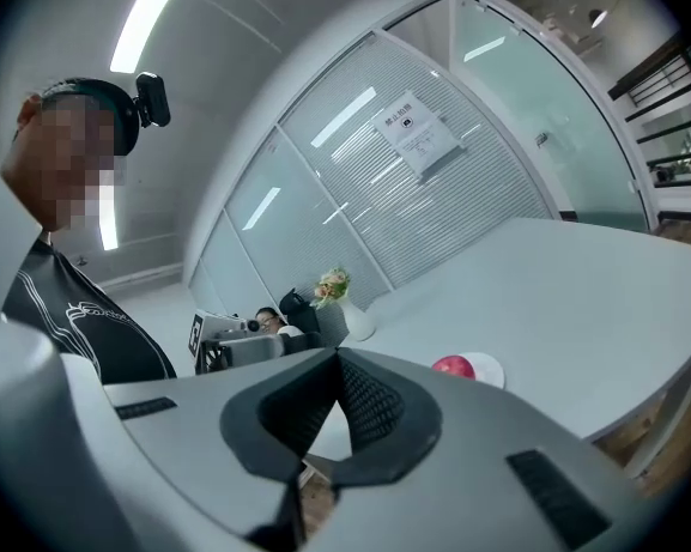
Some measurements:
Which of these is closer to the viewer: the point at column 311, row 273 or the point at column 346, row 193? The point at column 346, row 193
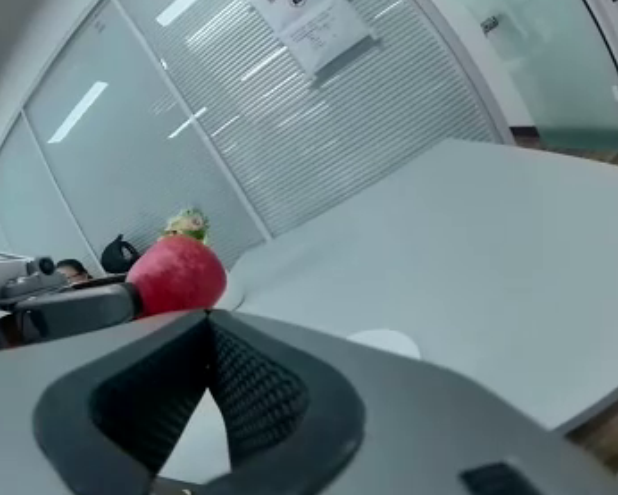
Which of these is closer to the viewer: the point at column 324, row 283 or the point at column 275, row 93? The point at column 324, row 283
